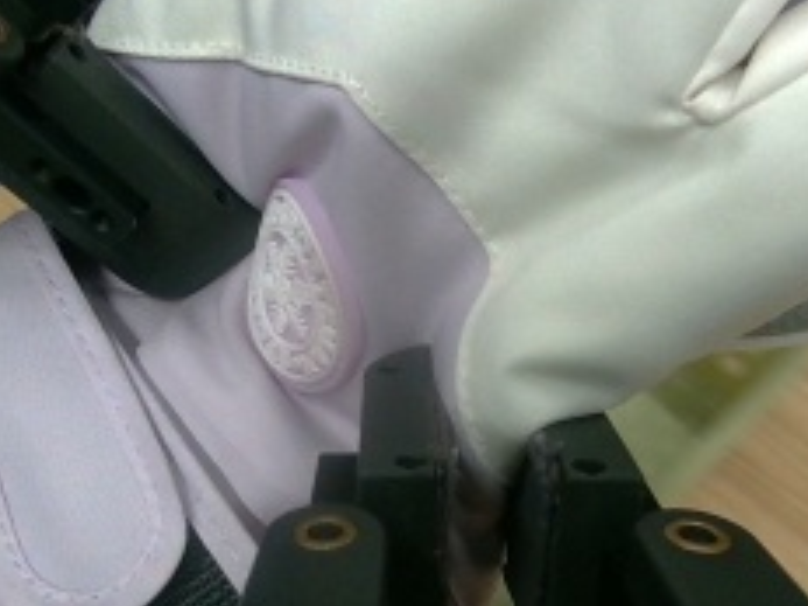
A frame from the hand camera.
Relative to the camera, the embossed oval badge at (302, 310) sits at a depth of 10.5 centimeters.
